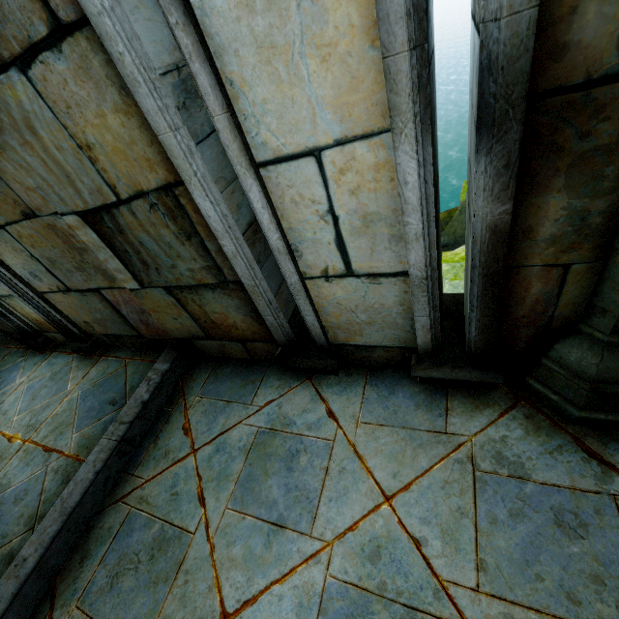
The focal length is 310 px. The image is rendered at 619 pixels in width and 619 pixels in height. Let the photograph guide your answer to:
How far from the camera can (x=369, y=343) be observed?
2.01 metres

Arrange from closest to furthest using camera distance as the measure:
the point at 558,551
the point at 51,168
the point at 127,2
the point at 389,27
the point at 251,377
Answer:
the point at 389,27 → the point at 127,2 → the point at 558,551 → the point at 51,168 → the point at 251,377

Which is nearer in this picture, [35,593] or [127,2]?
[127,2]

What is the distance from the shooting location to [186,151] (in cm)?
137

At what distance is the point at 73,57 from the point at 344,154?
3.80 feet

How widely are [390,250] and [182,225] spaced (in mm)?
1150

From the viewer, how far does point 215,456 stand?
6.81 ft

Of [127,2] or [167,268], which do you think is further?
[167,268]

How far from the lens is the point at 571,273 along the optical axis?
4.21 feet

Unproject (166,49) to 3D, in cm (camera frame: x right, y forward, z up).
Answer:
(-57, 124, 104)

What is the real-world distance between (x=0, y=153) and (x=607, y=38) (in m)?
2.71

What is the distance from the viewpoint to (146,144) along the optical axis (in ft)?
4.71

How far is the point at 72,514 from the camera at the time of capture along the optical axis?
1.96 meters

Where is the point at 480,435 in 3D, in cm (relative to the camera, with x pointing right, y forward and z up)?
(93, 168, -68)

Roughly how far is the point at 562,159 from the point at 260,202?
3.72 feet

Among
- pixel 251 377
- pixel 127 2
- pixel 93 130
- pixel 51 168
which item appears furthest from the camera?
pixel 251 377

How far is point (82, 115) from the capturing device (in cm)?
142

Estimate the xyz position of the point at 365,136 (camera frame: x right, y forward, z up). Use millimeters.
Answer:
(205, 1142, 637)

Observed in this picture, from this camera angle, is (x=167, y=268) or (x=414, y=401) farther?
(x=167, y=268)

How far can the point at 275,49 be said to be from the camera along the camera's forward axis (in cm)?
103

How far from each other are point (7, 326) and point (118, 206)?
356 centimetres

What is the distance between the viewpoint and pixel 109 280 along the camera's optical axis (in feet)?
7.88

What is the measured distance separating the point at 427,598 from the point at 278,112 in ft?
6.75
